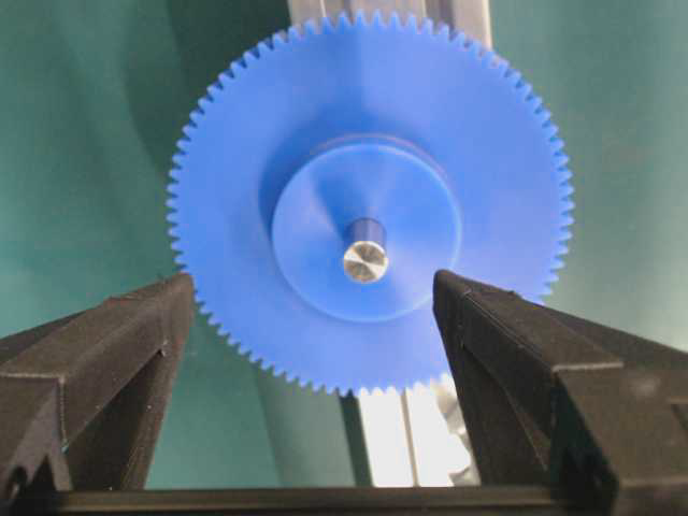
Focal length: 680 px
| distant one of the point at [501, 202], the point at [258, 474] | point at [258, 474] |
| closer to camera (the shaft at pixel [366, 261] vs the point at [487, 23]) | shaft at pixel [366, 261] |
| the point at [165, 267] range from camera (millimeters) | 273 |
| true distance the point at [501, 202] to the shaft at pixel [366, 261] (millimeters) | 39 |
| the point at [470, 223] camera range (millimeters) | 167 |
